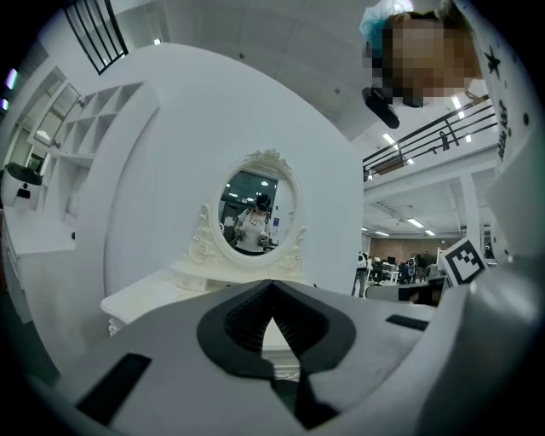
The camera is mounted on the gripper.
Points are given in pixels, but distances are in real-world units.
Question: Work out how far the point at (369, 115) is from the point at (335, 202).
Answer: about 542.8 cm

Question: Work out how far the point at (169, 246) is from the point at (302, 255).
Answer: about 79.0 cm

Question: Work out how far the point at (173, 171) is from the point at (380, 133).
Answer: about 642.5 cm

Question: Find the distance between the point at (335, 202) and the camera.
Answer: about 90.8 cm

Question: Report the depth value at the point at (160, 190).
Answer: about 61.3 cm

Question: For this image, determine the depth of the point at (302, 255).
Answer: about 77.5 cm

